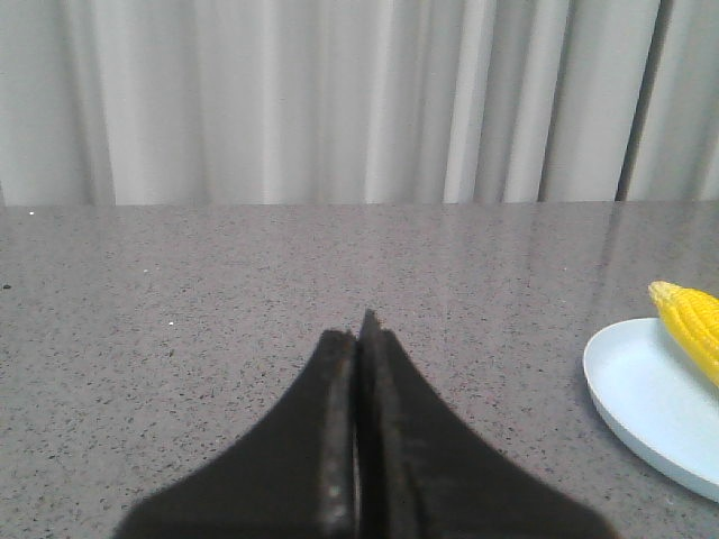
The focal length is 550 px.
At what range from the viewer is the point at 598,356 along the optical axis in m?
0.39

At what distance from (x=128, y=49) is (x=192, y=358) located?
1.273 feet

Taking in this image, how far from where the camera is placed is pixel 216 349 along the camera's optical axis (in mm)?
411

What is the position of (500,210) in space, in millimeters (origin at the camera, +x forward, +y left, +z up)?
(710, -180, 44)

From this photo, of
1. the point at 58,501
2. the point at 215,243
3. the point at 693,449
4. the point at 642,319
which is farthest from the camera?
the point at 215,243

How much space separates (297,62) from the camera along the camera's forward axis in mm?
649

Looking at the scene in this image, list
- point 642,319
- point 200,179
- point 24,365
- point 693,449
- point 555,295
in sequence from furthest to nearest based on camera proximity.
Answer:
point 200,179 → point 555,295 → point 642,319 → point 24,365 → point 693,449

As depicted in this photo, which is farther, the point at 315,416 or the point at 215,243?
the point at 215,243

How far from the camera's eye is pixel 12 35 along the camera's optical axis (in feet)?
1.97

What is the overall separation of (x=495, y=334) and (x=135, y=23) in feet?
1.64

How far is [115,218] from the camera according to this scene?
644mm

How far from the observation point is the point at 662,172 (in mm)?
776

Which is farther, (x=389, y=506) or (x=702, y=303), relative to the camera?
(x=702, y=303)

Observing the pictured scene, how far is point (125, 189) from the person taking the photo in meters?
0.68

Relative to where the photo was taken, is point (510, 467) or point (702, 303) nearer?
point (510, 467)

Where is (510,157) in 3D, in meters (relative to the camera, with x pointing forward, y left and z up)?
(0.733, -0.199, 0.115)

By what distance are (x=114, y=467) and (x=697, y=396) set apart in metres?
0.37

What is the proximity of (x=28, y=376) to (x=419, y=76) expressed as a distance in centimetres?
52.0

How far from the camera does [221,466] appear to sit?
6.5cm

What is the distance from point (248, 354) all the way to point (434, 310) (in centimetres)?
16.2

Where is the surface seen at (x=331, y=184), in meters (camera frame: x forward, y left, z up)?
(0.720, 0.037, 0.078)

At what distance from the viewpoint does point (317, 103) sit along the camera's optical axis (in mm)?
679

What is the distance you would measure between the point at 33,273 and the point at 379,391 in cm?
52.3
